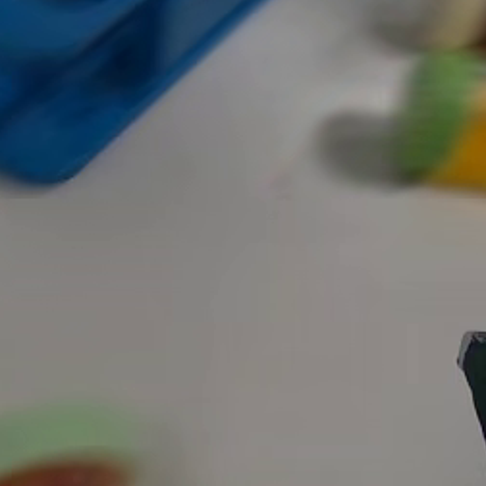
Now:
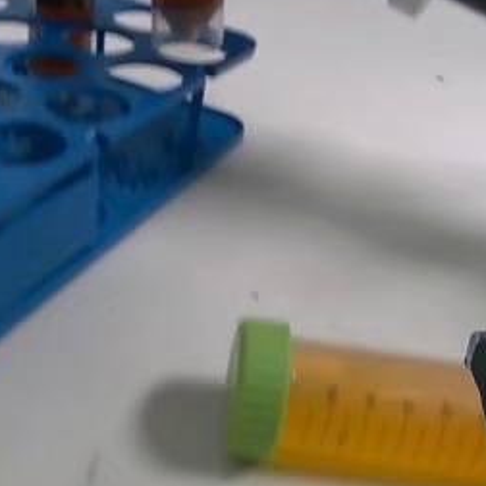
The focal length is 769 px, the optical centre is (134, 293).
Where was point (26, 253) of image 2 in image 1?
out of view
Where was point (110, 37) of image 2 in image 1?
out of view
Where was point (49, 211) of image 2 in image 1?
out of view
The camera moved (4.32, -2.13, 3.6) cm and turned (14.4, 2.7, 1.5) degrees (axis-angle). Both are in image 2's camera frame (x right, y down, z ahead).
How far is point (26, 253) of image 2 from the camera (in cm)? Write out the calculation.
Same point in image 1: out of view, so can't triangulate
Depth ≈ 22.1 cm
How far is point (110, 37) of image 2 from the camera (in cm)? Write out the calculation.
Same point in image 1: out of view, so can't triangulate
Depth ≈ 31.7 cm
